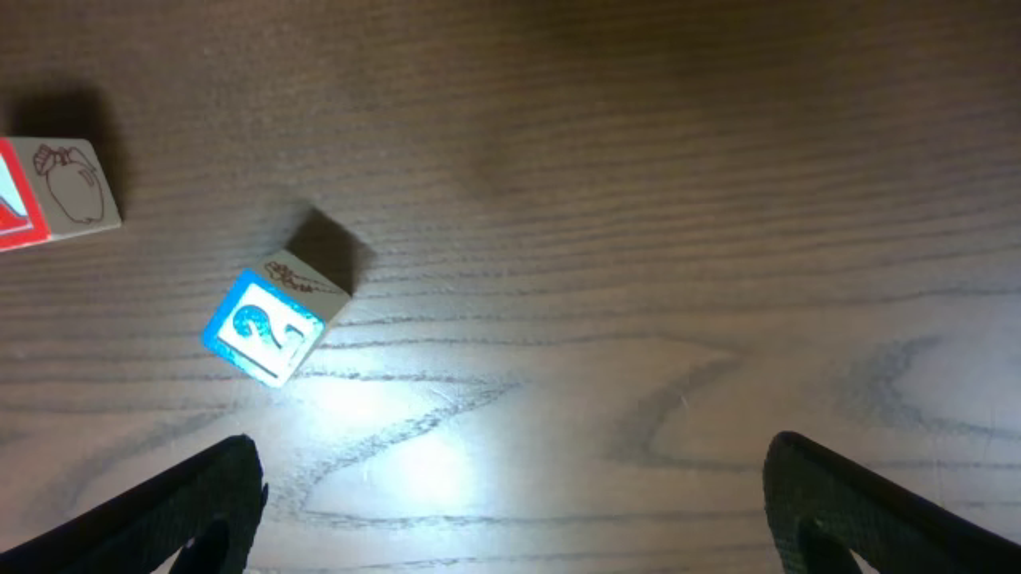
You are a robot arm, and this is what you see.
[request] Set the gripper width for the block near x=275, y=318: how wide is it?
[reply] 3.0 centimeters
